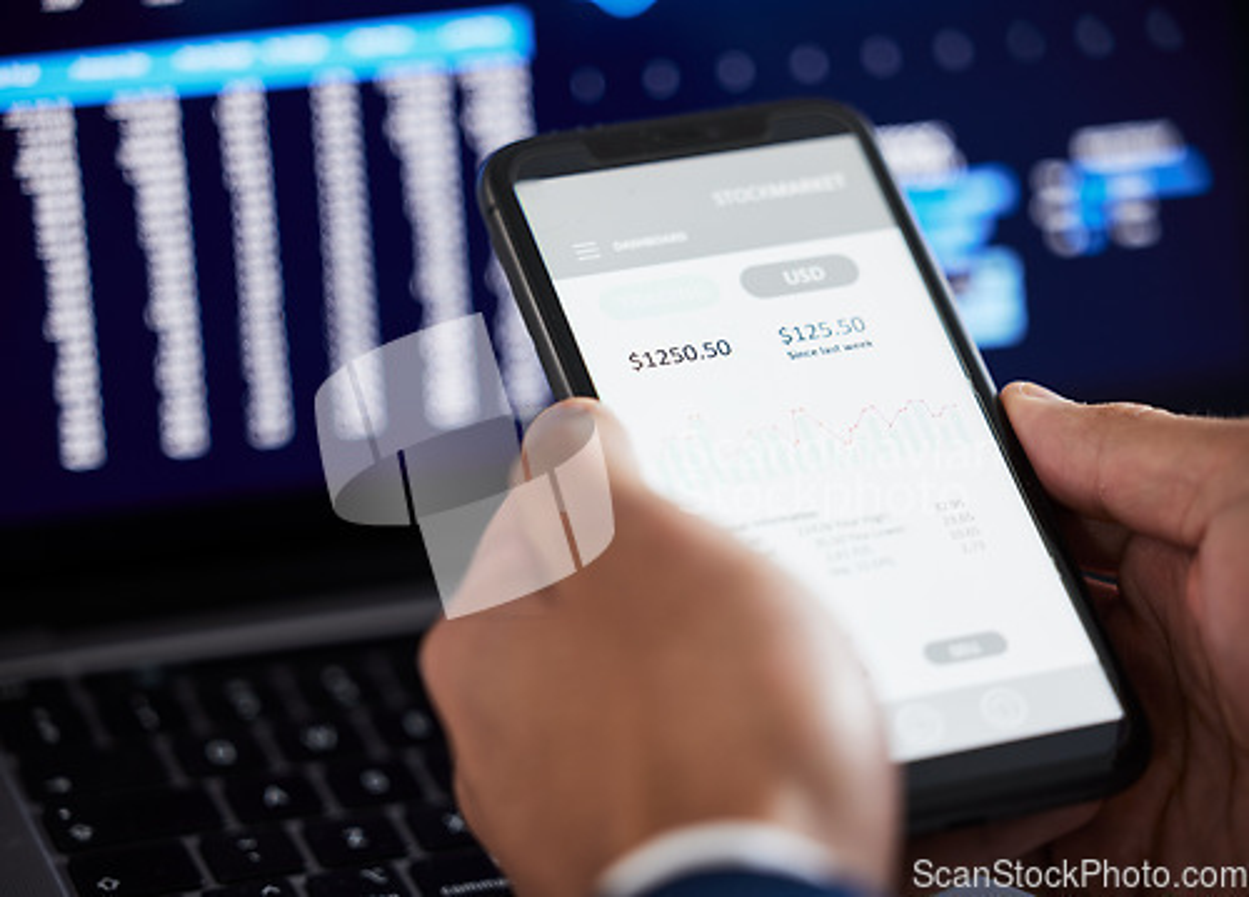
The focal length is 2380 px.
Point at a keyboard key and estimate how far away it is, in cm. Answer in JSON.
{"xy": [128, 818], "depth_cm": 42.8}
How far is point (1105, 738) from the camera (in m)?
0.381
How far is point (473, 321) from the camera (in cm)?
52.7
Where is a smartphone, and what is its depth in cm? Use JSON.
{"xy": [823, 426], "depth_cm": 40.0}
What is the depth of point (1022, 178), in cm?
54.5
